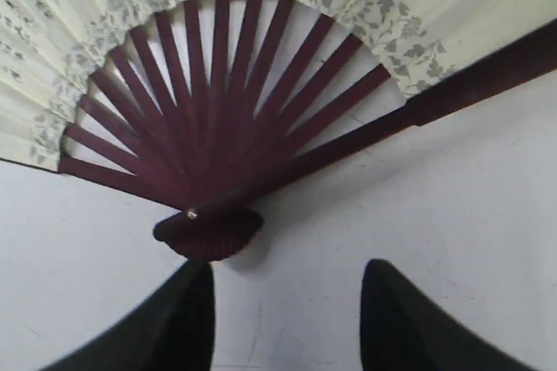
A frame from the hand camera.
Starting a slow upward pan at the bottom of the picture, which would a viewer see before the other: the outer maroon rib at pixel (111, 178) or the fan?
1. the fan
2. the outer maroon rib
2. the outer maroon rib
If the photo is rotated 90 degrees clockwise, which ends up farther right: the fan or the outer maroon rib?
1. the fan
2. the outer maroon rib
1. the fan
